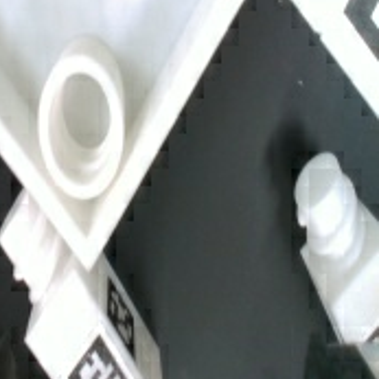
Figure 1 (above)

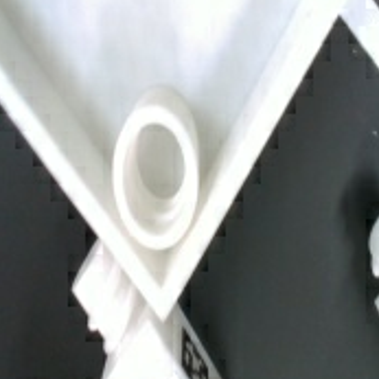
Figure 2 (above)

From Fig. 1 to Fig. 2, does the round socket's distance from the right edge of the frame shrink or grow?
Shrink

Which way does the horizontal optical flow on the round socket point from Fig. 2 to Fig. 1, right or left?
Left

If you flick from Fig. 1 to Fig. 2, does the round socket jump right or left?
Right

